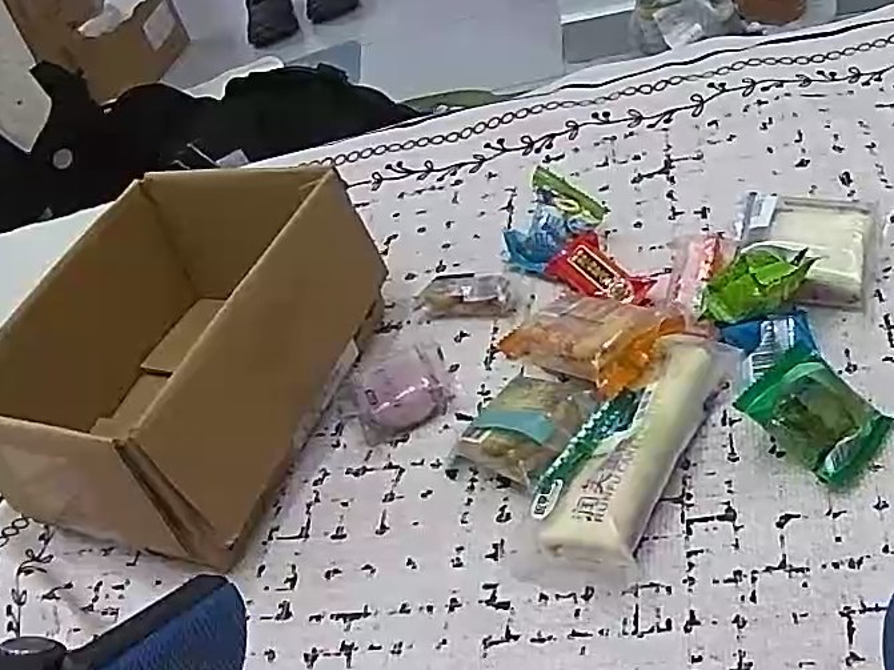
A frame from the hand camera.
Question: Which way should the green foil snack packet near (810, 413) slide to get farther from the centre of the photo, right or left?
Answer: Right

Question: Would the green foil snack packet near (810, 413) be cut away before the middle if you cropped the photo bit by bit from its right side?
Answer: Yes

